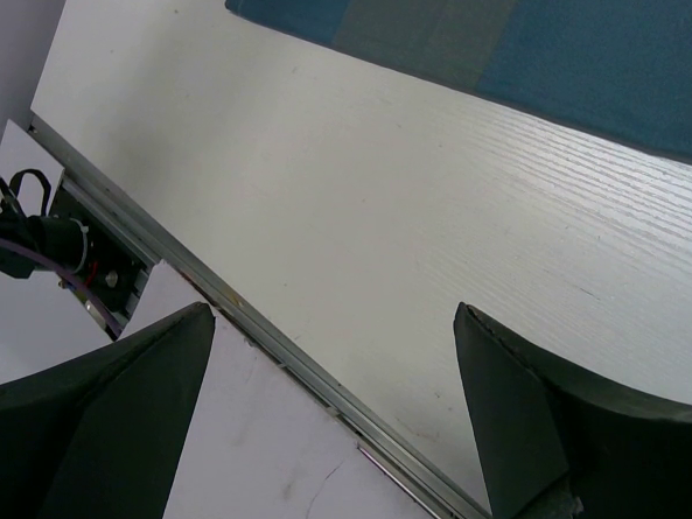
camera to the surface at <253, 117> distance pls
Answer in centimetres. Use a full sentence.
Answer: Seen from the camera, the surface at <253, 117> lies at a depth of 43.2 cm.
How much farther off is the surface at <289, 141> than the surface at <650, 275>, in centimetres? Use a full sentence.
Answer: From the viewpoint, the surface at <289, 141> is farther than the surface at <650, 275> by approximately 14.9 cm.
I need the depth offset of the surface at <340, 281> relative to the surface at <542, 98>, please. Answer in centimetres. Use a full sentence.
Answer: In this image, the surface at <340, 281> is behind the surface at <542, 98> by roughly 7.6 cm.
